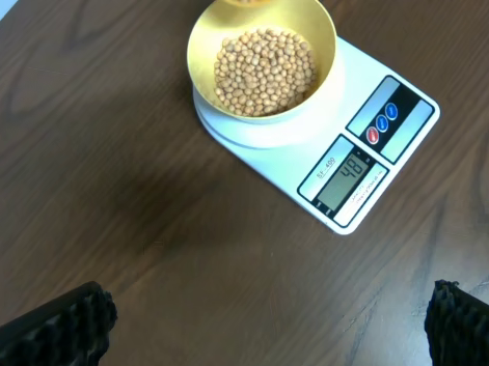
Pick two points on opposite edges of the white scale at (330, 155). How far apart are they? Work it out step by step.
Actual size ~ 15.0 cm
Opposite edges: (262, 175), (358, 50)
Apparent size = sqrt((358 - 262)**2 + (175 - 50)**2) = 158 px
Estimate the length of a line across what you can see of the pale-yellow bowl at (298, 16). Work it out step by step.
Actual size ~ 11.7 cm
Opposite edges: (188, 61), (333, 61)
Apparent size = 333 - 188 = 145 px
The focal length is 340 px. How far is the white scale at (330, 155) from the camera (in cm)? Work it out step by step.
Depth = focal length * actual size / apparent size = 340 * 15.0 / 158 = 32.3 cm
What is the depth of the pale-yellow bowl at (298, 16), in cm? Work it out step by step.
Depth = focal length * actual size / apparent size = 340 * 11.7 / 145 = 27.4 cm
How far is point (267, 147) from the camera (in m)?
0.301
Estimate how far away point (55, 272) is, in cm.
33.0
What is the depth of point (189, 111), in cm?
35.1
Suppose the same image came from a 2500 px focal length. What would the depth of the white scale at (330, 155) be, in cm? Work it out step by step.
Depth = focal length * actual size / apparent size = 2500 * 15.0 / 158 = 237.3 cm
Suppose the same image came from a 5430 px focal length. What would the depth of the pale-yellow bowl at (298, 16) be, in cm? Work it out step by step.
Depth = focal length * actual size / apparent size = 5430 * 11.7 / 145 = 438.1 cm
